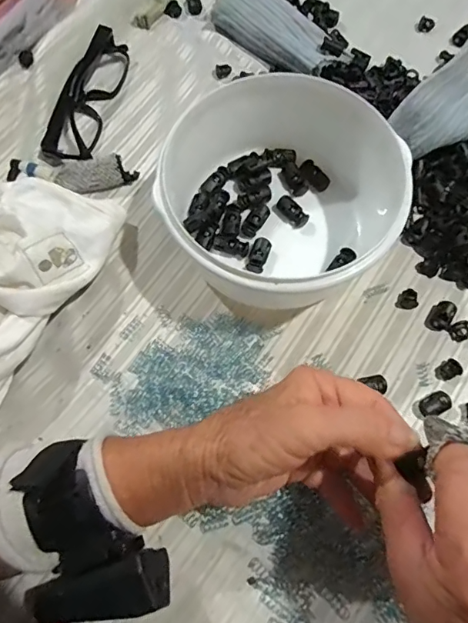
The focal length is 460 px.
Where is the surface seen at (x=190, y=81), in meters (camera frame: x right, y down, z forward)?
(-0.039, -0.207, 0.419)

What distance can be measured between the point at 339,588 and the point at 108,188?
331 millimetres

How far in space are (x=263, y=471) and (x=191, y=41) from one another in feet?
1.327

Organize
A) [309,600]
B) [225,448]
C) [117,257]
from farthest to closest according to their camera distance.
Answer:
1. [117,257]
2. [309,600]
3. [225,448]

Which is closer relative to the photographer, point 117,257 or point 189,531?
point 189,531

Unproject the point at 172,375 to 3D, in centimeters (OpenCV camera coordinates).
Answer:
(-4.4, 4.5, 32.7)

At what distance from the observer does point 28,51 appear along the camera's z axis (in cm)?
41.6

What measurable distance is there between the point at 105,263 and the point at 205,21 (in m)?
0.270

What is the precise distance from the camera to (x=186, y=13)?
0.453 m

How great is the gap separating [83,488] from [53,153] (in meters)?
0.277

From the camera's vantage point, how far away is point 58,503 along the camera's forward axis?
0.236 m

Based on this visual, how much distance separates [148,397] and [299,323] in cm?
12.1

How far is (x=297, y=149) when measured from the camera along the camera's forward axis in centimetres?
37.7

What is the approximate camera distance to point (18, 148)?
398 millimetres

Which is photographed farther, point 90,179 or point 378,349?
point 90,179

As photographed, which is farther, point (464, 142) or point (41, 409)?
point (464, 142)

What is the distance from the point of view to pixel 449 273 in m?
0.351

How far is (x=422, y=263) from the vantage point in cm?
35.8

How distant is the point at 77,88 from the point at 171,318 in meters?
0.221

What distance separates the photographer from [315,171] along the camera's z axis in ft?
1.231

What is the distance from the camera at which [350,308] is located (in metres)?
0.347

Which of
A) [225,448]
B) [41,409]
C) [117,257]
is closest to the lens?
[225,448]

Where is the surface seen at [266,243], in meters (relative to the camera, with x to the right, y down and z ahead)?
(0.025, -0.052, 0.354)
